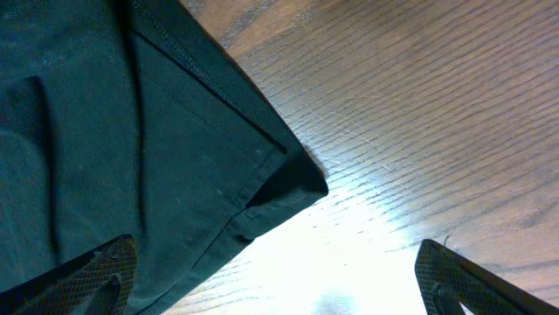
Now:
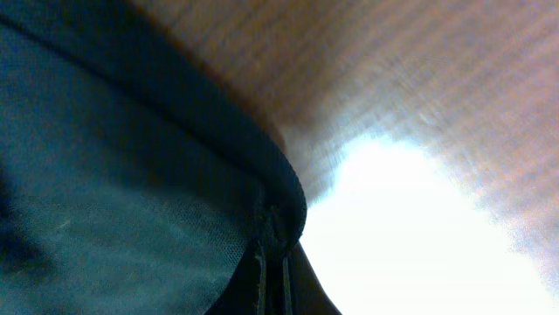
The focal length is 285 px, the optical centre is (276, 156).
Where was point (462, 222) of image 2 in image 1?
[396, 222]
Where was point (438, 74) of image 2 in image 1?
[393, 149]
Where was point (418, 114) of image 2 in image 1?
[382, 164]
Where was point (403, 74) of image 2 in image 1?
[378, 145]
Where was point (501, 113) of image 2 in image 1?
[419, 171]
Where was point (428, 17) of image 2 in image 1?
[392, 125]
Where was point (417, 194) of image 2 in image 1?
[376, 203]
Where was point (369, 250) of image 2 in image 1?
[347, 229]
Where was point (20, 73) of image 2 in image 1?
[205, 108]
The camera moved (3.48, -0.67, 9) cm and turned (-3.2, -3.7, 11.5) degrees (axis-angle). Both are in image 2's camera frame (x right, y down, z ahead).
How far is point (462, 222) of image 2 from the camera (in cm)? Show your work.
In image 1: (396, 222)
Lens distortion: small
Corrected for the turn = (396, 222) rotated by (3.2, 3.7, -11.5) degrees = (427, 180)
Parallax in y = 180 − 222 = -42 px
Pixels from centre = 180 − 156 = 24 px
Depth = (focal length × move down − pixels from centre × move ahead) / parallax = (285 × (-0.67) − 24 × 9) / (-42) = (-190.95 − 216) / (-42) = -406.95 / (-42) = 9.7 cm
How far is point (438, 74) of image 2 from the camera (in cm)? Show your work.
In image 1: (393, 149)
Lens distortion: small
Corrected for the turn = (393, 149) rotated by (3.2, 3.7, -11.5) degrees = (410, 107)
Parallax in y = 107 − 74 = 33 px
Pixels from centre = 107 − 156 = -49 px
Depth = (focal length × move down − pixels from centre × move ahead) / parallax = (285 × (-0.67) − (-49) × 9) / 33 = (-190.95 − (-441)) / 33 = 250.05 / 33 = 7.6 cm
